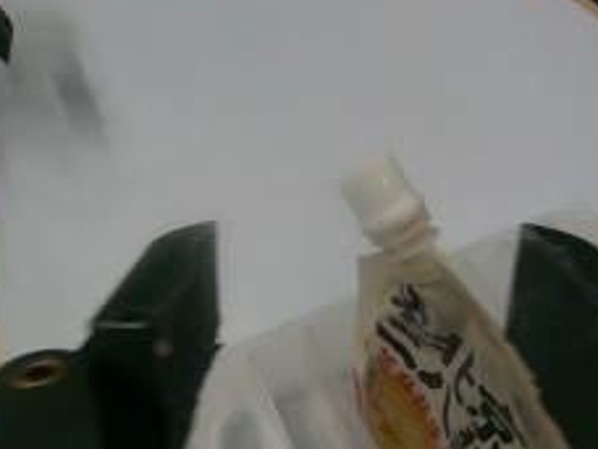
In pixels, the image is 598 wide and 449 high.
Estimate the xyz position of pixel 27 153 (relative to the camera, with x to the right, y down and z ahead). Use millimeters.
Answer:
(-186, -48, 395)

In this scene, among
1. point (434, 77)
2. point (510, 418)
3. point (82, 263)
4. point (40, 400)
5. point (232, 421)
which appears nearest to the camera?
point (40, 400)

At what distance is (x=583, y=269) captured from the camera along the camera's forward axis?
82mm

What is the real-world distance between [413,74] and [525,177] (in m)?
0.12

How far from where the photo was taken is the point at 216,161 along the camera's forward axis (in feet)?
1.27

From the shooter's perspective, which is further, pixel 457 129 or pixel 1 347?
pixel 457 129

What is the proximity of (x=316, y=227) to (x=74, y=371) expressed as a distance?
11.24 inches

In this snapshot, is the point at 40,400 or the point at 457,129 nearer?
the point at 40,400

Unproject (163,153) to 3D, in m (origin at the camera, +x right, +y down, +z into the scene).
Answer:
(-0.092, -0.048, 0.392)

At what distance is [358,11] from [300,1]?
0.05 m

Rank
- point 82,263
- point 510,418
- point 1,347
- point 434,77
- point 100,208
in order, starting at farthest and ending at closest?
point 434,77, point 100,208, point 82,263, point 1,347, point 510,418

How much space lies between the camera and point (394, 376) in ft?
0.64

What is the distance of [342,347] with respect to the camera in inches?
9.78

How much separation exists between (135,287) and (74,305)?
266 mm

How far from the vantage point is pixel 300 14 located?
0.49 m

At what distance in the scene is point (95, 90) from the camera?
1.421ft

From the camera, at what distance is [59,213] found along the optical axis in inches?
14.28

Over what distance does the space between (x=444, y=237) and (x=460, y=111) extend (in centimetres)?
11.5

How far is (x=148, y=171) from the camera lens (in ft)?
1.25

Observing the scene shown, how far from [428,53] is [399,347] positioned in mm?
323

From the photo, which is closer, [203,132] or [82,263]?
[82,263]

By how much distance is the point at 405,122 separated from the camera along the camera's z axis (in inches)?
15.95

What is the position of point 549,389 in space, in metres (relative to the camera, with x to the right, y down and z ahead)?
(0.039, 0.026, 0.086)
